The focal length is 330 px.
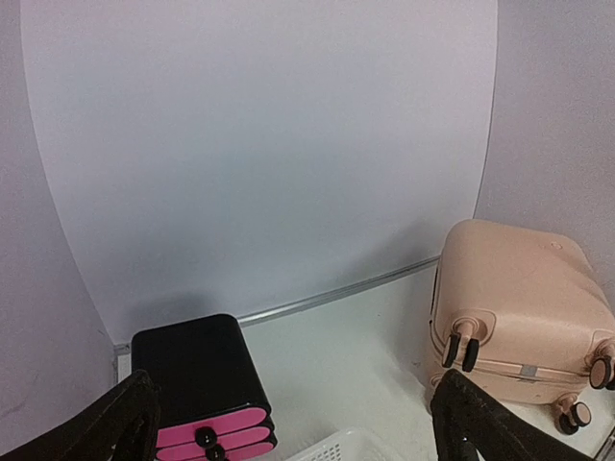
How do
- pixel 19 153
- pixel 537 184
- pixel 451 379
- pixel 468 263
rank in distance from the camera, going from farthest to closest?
pixel 537 184, pixel 468 263, pixel 19 153, pixel 451 379

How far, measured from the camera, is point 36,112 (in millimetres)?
402

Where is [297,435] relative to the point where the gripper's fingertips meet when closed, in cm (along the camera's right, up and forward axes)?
(-0.3, -31.9, 40.8)

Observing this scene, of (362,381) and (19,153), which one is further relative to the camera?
(362,381)

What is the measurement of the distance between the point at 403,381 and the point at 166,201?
0.583 m

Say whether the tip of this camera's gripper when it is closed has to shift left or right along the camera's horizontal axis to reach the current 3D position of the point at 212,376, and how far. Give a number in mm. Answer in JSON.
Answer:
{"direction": "left", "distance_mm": 120}

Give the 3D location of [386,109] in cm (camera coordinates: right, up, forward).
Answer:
(19.5, 26.0, 68.7)

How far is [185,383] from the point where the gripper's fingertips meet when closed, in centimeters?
38.4

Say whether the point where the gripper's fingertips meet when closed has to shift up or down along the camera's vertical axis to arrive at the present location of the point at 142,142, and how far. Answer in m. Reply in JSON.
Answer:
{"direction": "up", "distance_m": 0.196}

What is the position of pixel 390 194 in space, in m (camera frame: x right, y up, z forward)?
(0.230, 0.078, 0.808)

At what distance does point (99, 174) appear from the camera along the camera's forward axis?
50.1 cm

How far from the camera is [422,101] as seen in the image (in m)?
0.716

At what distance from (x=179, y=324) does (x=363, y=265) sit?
0.537 meters

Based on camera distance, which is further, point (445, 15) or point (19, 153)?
point (445, 15)

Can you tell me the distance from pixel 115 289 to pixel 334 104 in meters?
0.597

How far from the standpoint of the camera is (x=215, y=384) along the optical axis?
15.91 inches

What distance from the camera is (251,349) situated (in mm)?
686

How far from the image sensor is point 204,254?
66.6 centimetres

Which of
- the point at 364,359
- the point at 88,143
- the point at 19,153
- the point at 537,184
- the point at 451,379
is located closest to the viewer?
the point at 451,379

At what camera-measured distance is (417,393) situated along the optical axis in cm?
56.3

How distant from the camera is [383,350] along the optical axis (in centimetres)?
67.1

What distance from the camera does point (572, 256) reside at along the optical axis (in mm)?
547

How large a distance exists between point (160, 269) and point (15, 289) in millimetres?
341

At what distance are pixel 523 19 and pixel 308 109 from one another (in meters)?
0.685

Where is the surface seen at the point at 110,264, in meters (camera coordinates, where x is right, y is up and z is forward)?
(-0.381, -0.078, 0.584)

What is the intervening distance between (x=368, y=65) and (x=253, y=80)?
249 mm

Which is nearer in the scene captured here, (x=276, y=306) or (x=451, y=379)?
(x=451, y=379)
